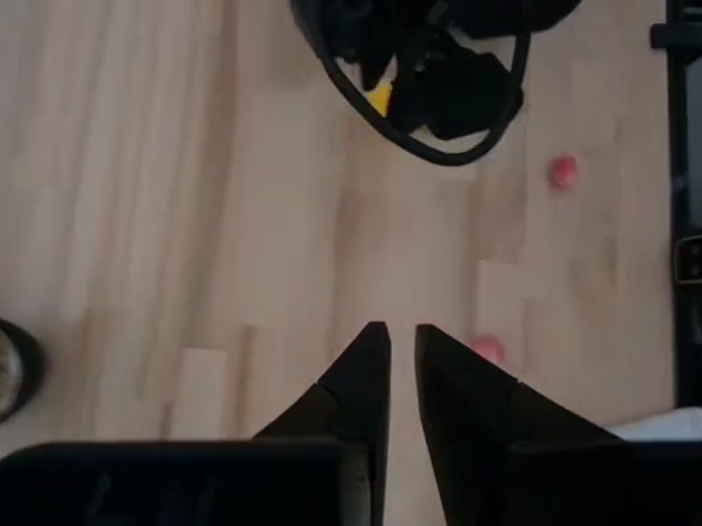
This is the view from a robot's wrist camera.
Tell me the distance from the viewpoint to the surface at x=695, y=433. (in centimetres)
43.1cm

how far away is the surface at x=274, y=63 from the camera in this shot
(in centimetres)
48.8cm

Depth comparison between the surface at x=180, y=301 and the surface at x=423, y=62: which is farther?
The surface at x=180, y=301

